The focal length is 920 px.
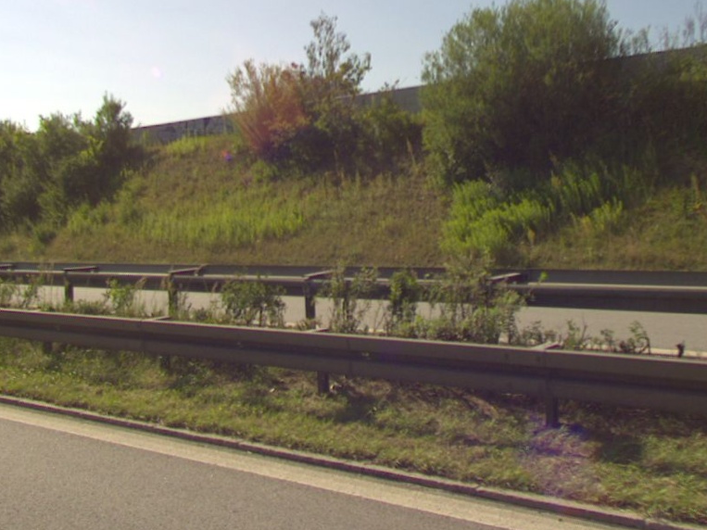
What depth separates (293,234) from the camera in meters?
31.2

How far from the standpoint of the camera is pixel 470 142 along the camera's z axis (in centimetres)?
2838

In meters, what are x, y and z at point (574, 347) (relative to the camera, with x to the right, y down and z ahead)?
(1.47, 0.53, 6.31)

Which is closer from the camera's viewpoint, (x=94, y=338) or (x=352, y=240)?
(x=94, y=338)

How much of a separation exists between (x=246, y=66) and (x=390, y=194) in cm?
1109

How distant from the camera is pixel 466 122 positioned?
2869 cm

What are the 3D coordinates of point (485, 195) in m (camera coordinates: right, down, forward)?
(3.82, -2.02, 27.35)

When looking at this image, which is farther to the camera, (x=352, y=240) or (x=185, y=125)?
(x=185, y=125)

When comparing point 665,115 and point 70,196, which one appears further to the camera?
point 70,196

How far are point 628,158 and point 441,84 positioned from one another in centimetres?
634

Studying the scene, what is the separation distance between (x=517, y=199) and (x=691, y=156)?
15.5ft

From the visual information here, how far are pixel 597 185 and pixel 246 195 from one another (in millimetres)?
14662

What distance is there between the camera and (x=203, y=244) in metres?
33.4

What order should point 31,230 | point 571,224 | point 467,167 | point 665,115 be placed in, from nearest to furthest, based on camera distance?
point 571,224 → point 665,115 → point 467,167 → point 31,230

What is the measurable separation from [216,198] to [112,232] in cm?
498

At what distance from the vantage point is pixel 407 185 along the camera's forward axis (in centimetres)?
3098

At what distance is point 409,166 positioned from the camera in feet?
105

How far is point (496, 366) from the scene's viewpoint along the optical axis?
6133 mm

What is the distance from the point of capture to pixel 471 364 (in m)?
6.26

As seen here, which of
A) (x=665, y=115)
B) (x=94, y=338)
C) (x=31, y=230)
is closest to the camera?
(x=94, y=338)

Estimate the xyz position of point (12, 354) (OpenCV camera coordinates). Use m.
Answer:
(-3.89, 0.98, 10.32)

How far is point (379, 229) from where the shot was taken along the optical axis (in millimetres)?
29217

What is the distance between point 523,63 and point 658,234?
7.59m
